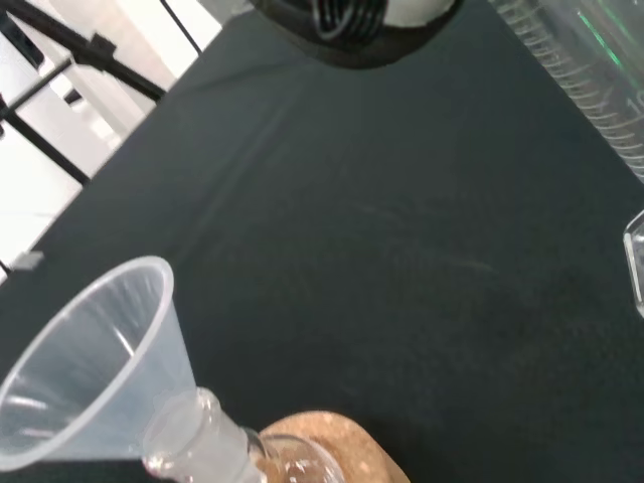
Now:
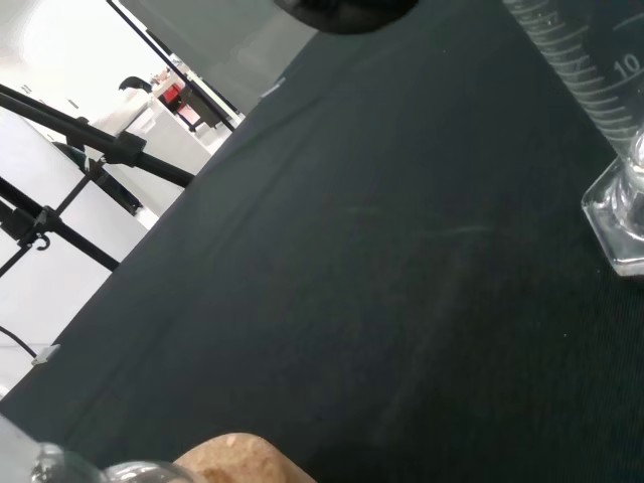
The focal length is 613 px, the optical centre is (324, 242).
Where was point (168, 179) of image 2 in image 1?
[136, 89]
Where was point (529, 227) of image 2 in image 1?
[532, 277]
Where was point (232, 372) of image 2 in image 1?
[270, 334]
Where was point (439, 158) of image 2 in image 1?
[451, 180]
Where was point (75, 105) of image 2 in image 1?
out of view
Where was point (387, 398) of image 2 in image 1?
[422, 389]
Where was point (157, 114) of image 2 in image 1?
out of view
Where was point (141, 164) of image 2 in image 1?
[111, 69]
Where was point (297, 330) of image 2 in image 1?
[330, 310]
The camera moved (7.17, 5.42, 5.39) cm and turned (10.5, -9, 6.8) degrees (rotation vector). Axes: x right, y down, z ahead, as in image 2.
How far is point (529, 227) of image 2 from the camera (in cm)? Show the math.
In image 1: (532, 277)
Lens distortion: small
With the camera's turn undone = (532, 277) rotated by (-10.5, 9, -6.8) degrees = (664, 365)
Shift in y = 365 - 227 = 138 px
Pixels from centre = 365 - 242 = 123 px
Depth = (focal length × move down - pixels from centre × move ahead) / shift = (613 × 5.42 - 123 × 5.39) / 138 = (3322.46 - 662.97) / 138 = 2659.49 / 138 = 19.3 cm
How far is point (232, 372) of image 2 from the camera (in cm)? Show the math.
In image 1: (270, 334)
Lens distortion: small
With the camera's turn undone = (270, 334) rotated by (-10.5, 9, -6.8) degrees = (385, 454)
Shift in x = 385 - 232 = 153 px
Pixels from centre = 385 - 324 = 61 px
Depth = (focal length × move right - pixels from centre × move ahead) / shift = (613 × 7.17 - 61 × 5.39) / 153 = (4395.21 - 328.79) / 153 = 4066.42 / 153 = 26.6 cm
